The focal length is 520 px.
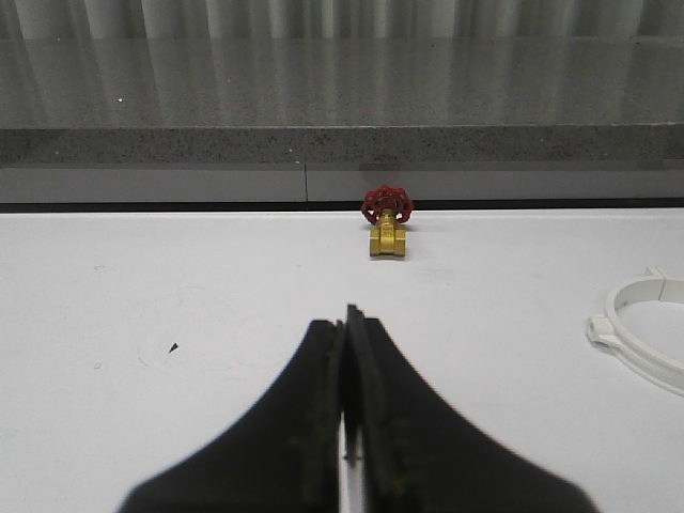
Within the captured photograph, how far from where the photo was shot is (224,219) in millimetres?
570

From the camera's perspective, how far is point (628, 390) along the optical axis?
0.342 meters

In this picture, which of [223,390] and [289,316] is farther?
[289,316]

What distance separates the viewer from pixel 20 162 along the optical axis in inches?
22.13

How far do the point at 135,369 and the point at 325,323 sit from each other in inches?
11.55

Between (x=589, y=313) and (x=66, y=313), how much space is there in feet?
1.361

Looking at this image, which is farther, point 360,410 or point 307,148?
point 307,148

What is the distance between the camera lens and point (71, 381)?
35.6 centimetres

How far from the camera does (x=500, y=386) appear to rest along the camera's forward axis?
0.347 meters

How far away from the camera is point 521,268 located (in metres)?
0.475

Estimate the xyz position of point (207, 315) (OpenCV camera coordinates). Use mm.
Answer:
(-108, 66, 418)

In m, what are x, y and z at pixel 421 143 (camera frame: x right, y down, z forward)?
(0.081, -0.092, 0.539)

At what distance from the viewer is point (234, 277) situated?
0.469 meters

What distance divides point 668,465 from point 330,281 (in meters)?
0.269

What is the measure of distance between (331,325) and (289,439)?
4.8cm

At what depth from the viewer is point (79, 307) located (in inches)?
17.00

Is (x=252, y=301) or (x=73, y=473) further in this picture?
(x=252, y=301)

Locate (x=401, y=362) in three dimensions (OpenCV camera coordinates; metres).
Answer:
(0.011, 0.024, 0.096)

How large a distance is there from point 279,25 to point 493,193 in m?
0.640

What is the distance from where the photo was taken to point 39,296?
445mm

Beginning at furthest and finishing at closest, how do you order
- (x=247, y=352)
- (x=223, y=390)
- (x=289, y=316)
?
(x=289, y=316)
(x=247, y=352)
(x=223, y=390)

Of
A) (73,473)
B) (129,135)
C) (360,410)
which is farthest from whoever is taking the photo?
(129,135)

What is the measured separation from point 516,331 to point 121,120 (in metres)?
0.447
